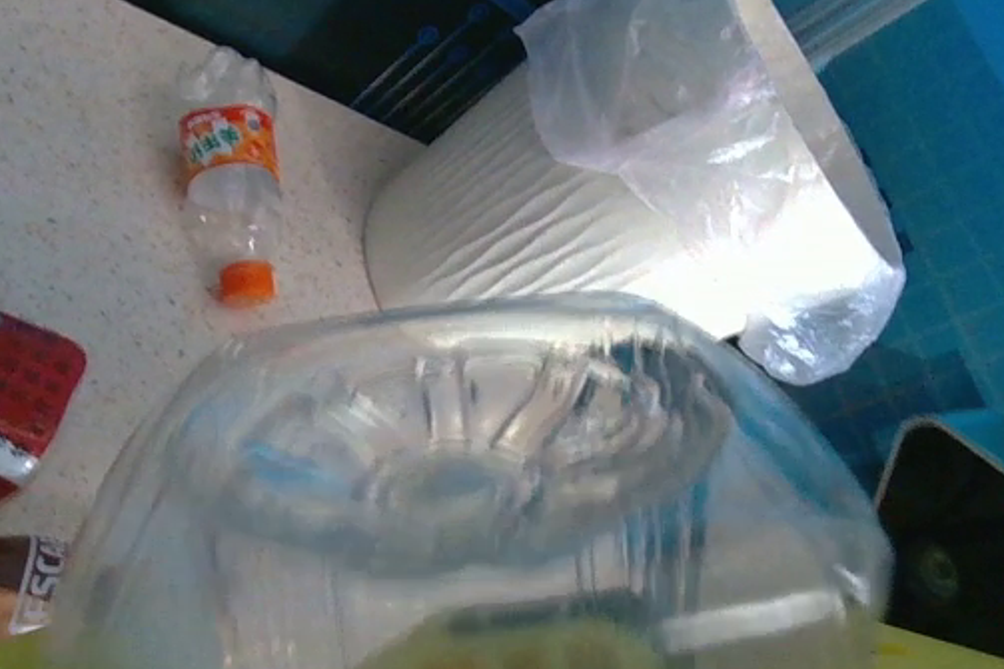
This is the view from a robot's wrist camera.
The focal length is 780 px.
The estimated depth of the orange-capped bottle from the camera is 0.44 m.
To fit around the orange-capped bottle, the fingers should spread 0.05 m.
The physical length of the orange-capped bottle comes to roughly 0.16 m.
